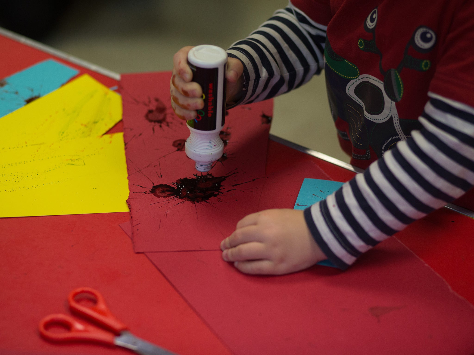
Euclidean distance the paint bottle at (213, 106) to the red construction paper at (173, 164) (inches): 5
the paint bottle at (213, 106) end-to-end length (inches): 6
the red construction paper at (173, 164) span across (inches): 7
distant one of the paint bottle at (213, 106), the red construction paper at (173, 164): red construction paper
